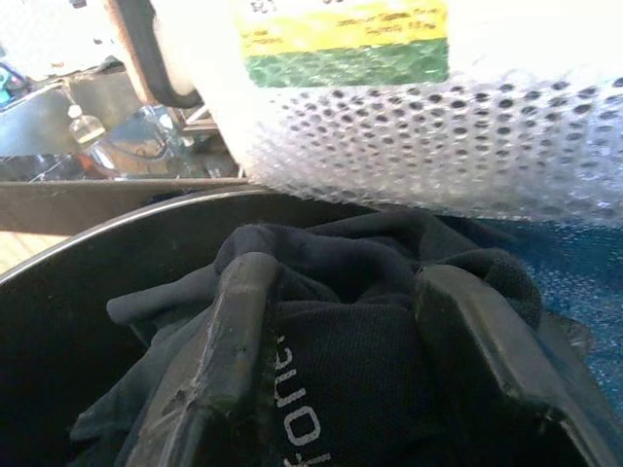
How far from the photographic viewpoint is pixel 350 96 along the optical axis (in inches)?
6.18

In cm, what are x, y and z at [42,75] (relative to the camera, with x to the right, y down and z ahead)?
(-58.0, -33.8, 84.3)

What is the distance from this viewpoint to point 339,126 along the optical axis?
171 mm

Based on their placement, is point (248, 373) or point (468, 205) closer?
point (248, 373)

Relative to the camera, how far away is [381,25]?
0.131 meters

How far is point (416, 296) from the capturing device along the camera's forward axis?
0.092 meters

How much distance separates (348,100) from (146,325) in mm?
145

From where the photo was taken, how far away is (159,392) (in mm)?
59

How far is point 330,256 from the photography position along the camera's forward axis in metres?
0.140

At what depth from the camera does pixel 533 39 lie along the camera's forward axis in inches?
4.57

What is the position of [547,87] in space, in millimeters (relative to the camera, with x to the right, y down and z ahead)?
(73, -46, 125)

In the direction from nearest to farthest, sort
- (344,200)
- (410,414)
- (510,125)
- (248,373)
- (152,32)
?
(248,373)
(410,414)
(510,125)
(344,200)
(152,32)

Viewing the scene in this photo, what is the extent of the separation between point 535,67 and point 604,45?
1.7 centimetres

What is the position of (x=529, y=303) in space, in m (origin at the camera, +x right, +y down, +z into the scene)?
(0.053, 0.017, 0.098)

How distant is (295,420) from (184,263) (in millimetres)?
185

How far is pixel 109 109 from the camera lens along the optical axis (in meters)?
0.834

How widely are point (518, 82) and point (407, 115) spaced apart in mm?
39

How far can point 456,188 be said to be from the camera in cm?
17.1

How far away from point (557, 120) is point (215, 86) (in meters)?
0.141

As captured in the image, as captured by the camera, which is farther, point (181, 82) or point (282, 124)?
point (181, 82)

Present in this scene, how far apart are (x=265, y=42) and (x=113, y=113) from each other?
2.670ft

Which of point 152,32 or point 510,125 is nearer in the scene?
point 510,125

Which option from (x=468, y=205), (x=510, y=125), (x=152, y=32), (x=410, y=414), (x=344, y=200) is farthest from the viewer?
(x=152, y=32)
